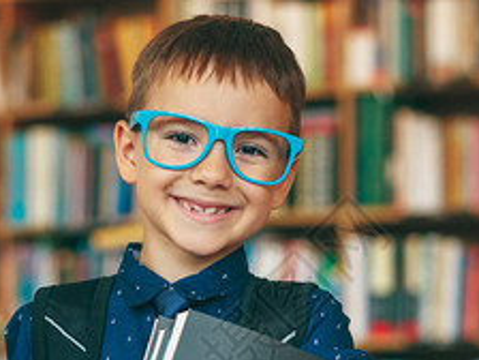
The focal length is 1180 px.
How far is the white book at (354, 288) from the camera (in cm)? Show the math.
Endpoints: (354, 234), (357, 342)
Physical size: about 31.3 cm
Size in the image = sqrt((357 - 354)^2 + (342 - 234)^2) = 108 px
Depth = focal length * physical size / size in the image = 1180 * 31.3 / 108 = 342.0 cm
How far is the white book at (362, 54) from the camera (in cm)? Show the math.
Endpoints: (360, 26), (360, 88)
Physical size: about 18.2 cm
Size in the image = 88 - 26 = 62 px
Depth = focal length * physical size / size in the image = 1180 * 18.2 / 62 = 346.4 cm
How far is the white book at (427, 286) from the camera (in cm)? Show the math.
Endpoints: (428, 236), (427, 337)
Physical size: about 29.2 cm
Size in the image = sqrt((428 - 427)^2 + (337 - 236)^2) = 101 px
Depth = focal length * physical size / size in the image = 1180 * 29.2 / 101 = 341.1 cm
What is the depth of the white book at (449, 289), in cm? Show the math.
Endpoints: (451, 236), (446, 340)
Physical size: about 29.7 cm
Size in the image = sqrt((451 - 446)^2 + (340 - 236)^2) = 104 px
Depth = focal length * physical size / size in the image = 1180 * 29.7 / 104 = 337.0 cm
